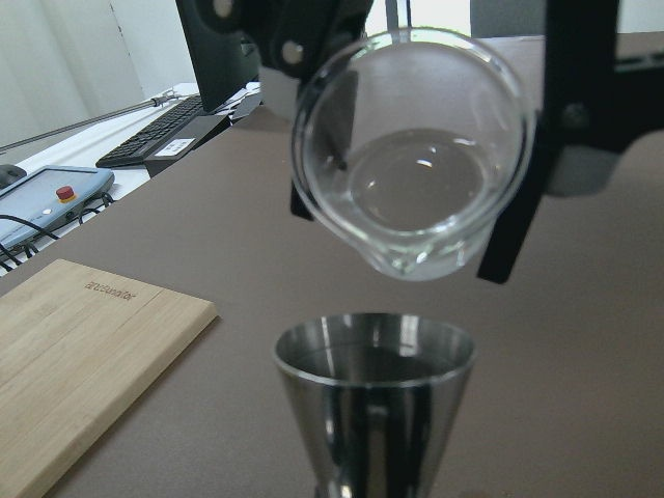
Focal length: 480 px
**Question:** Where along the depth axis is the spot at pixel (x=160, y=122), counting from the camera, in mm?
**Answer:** 1241 millimeters

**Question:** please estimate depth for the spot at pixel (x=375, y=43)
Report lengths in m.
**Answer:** 0.095 meters

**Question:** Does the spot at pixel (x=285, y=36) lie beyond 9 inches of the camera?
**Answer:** no

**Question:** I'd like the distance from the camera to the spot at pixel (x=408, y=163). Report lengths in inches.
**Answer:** 4.1 inches

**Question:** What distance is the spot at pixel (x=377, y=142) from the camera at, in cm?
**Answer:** 10.5 centimeters

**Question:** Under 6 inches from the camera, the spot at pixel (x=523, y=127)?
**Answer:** yes

